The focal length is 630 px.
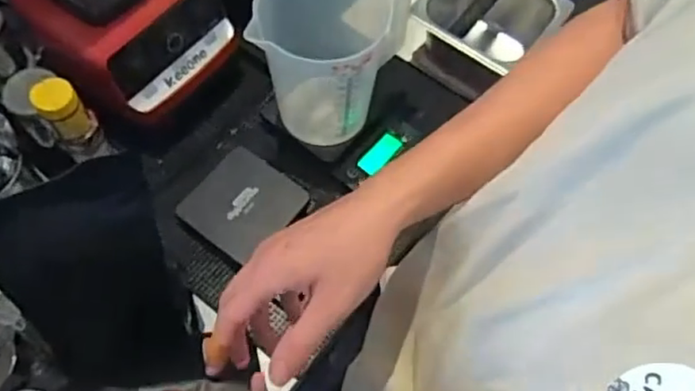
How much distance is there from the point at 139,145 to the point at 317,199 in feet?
0.830

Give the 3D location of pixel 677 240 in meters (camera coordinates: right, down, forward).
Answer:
(0.142, 0.019, 0.272)

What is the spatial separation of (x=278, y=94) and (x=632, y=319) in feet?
2.032

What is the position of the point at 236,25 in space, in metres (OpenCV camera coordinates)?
(-0.150, -0.230, 0.860)

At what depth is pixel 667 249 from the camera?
0.276 meters

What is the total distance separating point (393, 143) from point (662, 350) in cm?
59.5

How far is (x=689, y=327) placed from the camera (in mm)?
255

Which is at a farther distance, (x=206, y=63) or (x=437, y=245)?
(x=206, y=63)

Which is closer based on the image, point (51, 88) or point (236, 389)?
point (236, 389)

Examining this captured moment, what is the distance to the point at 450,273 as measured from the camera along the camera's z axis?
1.511 ft

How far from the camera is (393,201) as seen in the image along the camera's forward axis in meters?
0.444

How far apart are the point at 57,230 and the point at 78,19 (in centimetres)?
33.1

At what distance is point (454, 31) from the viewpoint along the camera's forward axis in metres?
0.853

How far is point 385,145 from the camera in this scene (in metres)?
0.834

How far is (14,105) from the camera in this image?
75.7cm

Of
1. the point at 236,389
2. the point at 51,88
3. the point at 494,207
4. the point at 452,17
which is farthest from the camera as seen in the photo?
the point at 452,17

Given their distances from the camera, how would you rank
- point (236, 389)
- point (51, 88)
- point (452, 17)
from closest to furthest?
point (236, 389) → point (51, 88) → point (452, 17)

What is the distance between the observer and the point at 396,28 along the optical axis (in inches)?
29.38

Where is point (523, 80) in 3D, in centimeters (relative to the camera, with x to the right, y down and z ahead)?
(13.1, -8.6, 47.3)

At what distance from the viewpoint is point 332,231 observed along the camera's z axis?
442 millimetres

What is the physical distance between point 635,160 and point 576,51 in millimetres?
193

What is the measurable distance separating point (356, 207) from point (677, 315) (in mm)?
230
